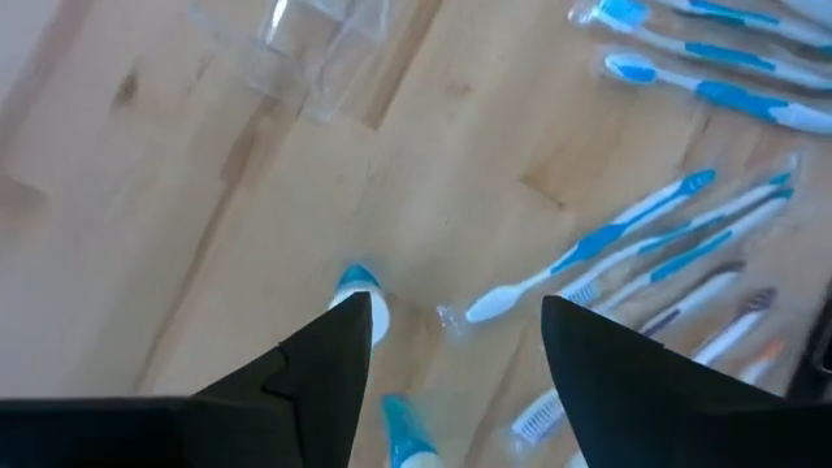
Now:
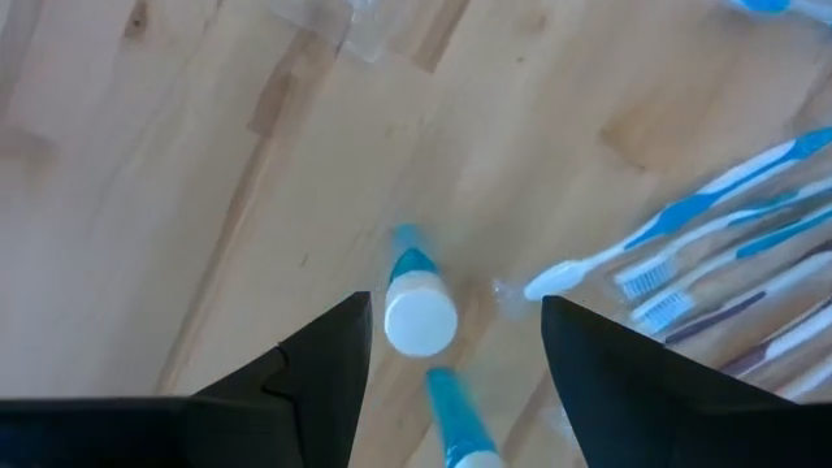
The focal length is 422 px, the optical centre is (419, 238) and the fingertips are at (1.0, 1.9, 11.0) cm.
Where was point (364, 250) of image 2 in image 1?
[320, 280]
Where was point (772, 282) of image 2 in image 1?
[684, 301]
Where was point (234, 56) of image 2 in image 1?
[209, 117]
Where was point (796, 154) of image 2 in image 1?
[685, 190]
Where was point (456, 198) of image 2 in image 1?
[401, 235]
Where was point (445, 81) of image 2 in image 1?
[388, 136]
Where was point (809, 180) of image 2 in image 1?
[698, 211]
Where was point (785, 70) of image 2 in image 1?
[667, 125]
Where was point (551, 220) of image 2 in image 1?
[486, 250]
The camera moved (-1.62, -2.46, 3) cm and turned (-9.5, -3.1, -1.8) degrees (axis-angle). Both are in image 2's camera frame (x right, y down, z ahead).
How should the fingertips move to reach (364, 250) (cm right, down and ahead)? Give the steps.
Match in image 1: (320, 280)
Lens distortion: small
Corrected for the turn = (320, 280) rotated by (9.5, 3.1, 1.8) degrees = (344, 207)
Disparity in y = 207 - 250 = -43 px
Pixels from centre = 207 - 238 = -31 px
Depth = (focal length * move down - pixels from centre * move ahead) / disparity = (422 * (-2.46) - (-31) * 3) / (-43) = (-1038.12 - (-93)) / (-43) = -945.12 / (-43) = 22.0 cm
Right of the camera = (x - centre x) * depth / focal length = (364 - 419) * 22.0 / 422 = -2.9 cm
Down from the camera = (y - centre y) * depth / focal length = (250 - 238) * 22.0 / 422 = 0.6 cm
Offset = (right, down, depth) - fingertips = (-2.9, 0.6, 22.0) - (1.0, 1.9, 11.0) = (-3.9, -1.3, 11.0) cm
Is that point where the fingertips would close? no
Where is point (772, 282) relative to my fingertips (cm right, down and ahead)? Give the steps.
Match in image 1: (684, 301)
Lens distortion: small
Corrected for the turn = (684, 301) rotated by (9.5, 3.1, 1.8) degrees = (712, 240)
Disparity in x = 712 - 772 = -60 px
Pixels from centre = 712 - 419 = 293 px
Depth = (focal length * move right - pixels from centre * move ahead) / disparity = (422 * (-1.62) - 293 * 3) / (-60) = (-683.64 - 879) / (-60) = -1562.64 / (-60) = 26.0 cm
Right of the camera: about 22.1 cm
Down from the camera: about 2.8 cm
Offset = (right, down, depth) - fingertips = (22.1, 2.8, 26.0) - (1.0, 1.9, 11.0) = (21.1, 0.9, 15.0) cm
Is that point where the fingertips would close? no
